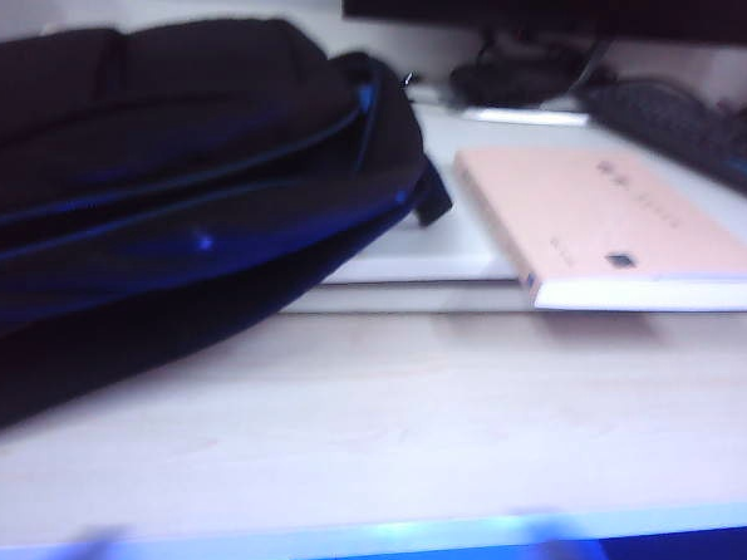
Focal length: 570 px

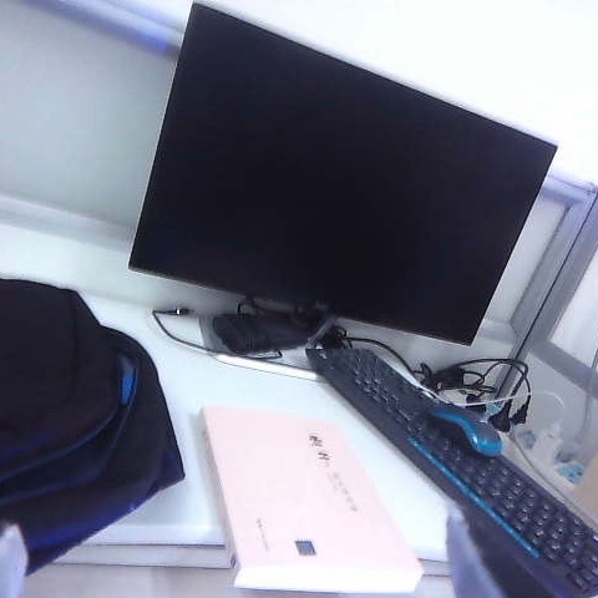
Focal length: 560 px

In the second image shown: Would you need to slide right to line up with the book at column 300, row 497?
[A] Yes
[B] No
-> A
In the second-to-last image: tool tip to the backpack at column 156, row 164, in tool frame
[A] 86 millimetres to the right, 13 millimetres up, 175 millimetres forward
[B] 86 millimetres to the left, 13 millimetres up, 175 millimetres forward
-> B
